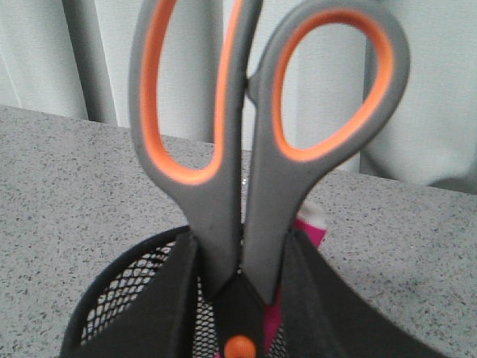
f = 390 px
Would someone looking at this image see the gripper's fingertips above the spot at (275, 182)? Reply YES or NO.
NO.
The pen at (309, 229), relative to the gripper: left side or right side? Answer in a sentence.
Relative to the gripper, the pen at (309, 229) is on the right.
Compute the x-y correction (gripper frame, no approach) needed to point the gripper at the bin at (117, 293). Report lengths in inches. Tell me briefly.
It's 1.7 inches to the left and 0.9 inches down.
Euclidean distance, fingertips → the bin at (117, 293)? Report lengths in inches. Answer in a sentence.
Measured from the fingertips, the bin at (117, 293) is 2.1 inches away.
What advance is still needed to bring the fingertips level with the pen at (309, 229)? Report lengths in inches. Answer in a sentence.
Looking down the gripper's axis, the fingertips are behind the pen at (309, 229) by 0.2 inches.
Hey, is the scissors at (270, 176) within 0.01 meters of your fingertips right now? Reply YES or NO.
NO
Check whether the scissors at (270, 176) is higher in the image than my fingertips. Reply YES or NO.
YES.
